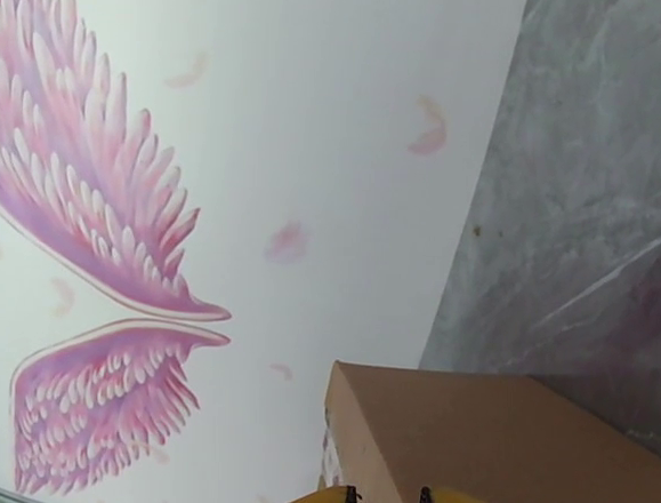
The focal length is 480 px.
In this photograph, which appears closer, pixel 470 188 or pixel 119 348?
pixel 470 188

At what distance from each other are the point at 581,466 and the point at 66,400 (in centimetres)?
77.6

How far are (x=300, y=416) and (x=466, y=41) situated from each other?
559mm

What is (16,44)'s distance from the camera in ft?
1.417

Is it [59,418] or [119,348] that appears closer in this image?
[119,348]

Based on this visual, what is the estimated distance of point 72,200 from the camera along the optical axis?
0.531m

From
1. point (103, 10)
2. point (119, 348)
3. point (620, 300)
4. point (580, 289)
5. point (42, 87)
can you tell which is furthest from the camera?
point (119, 348)

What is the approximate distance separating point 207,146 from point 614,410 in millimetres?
459

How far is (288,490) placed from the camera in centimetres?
79.4

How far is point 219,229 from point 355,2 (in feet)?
0.963

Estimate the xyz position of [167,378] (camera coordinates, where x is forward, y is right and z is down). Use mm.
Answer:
(662, -245, 184)

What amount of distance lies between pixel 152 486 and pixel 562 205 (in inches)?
33.33

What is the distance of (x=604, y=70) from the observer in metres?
0.295

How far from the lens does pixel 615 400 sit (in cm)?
25.1

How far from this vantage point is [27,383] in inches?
26.59

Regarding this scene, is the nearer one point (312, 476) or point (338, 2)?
point (338, 2)

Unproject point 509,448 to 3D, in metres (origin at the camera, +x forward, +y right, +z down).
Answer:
(0.207, 0.085, 0.096)

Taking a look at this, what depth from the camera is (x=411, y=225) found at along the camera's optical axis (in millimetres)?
555

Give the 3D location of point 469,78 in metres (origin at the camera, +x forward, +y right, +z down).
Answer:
(0.474, 0.144, -0.185)

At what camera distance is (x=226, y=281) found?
0.587 metres

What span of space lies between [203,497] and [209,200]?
0.597 m

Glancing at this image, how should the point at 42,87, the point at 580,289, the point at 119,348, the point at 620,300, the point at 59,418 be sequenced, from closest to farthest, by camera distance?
the point at 620,300
the point at 580,289
the point at 42,87
the point at 119,348
the point at 59,418

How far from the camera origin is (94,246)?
561 mm
